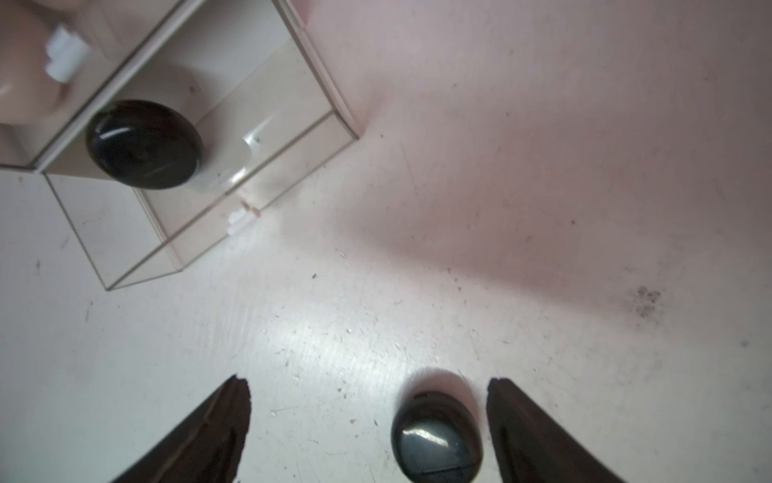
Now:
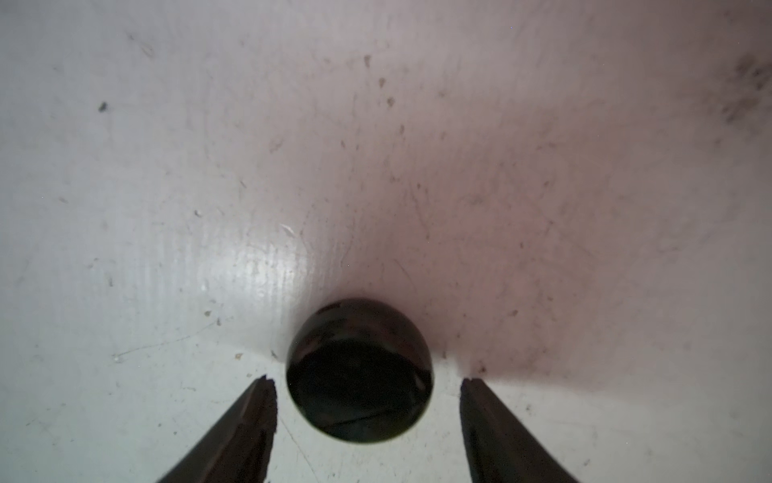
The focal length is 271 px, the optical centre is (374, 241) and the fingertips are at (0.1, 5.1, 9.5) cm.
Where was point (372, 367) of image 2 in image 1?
[445, 438]
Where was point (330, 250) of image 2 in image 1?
[421, 360]
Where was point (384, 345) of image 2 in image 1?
[453, 425]
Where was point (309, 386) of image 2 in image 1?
[405, 445]
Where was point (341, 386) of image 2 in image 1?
[425, 448]
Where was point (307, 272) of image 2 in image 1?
[405, 371]
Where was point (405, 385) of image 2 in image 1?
[465, 452]
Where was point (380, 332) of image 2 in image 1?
[451, 415]
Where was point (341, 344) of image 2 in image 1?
[426, 420]
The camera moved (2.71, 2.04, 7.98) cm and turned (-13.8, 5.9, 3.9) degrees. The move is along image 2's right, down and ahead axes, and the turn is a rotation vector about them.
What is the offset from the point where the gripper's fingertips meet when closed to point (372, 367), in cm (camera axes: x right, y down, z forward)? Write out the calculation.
Same point in image 1: (445, 438)
Lens distortion: small
With the camera's turn undone = (445, 438) rotated by (13.8, -5.9, -3.9) degrees = (418, 345)
Parallax in x = 418 − 372 = 46 px
Pixels from centre = 418 − 374 = 44 px
Depth = (focal length × move right − pixels from centre × move ahead) ÷ parallax = (271 × 2.71 − 44 × 7.98) ÷ 46 = (734.41 − 351.12) ÷ 46 = 383.29 ÷ 46 = 8.3 cm
Right of the camera ≈ 0.0 cm
Down from the camera ≈ 3.6 cm
Offset = (right, down, depth) − fingertips = (0.0, 3.6, 8.3) − (0.1, 5.1, 9.5) = (-0.1, -1.5, -1.2) cm
Between the fingers? no
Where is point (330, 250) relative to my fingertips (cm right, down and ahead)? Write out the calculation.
Same point in image 1: (421, 360)
Lens distortion: small
With the camera's turn undone = (421, 360) rotated by (13.8, -5.9, -3.9) degrees = (396, 285)
Parallax in x = 396 − 330 = 66 px
Pixels from centre = 396 − 374 = 22 px
Depth = (focal length × move right − pixels from centre × move ahead) ÷ parallax = (271 × 2.71 − 22 × 7.98) ÷ 66 = (734.41 − 175.56) ÷ 66 = 558.85 ÷ 66 = 8.5 cm
Right of the camera = (x − centre x) × depth ÷ focal length = (330 − 374) × 8.5 ÷ 271 = -1.4 cm
Down from the camera = (y − centre y) × depth ÷ focal length = (250 − 241) × 8.5 ÷ 271 = 0.3 cm
Offset = (right, down, depth) − fingertips = (-1.4, 0.3, 8.5) − (0.1, 5.1, 9.5) = (-1.5, -4.8, -1.0) cm
Between the fingers? no
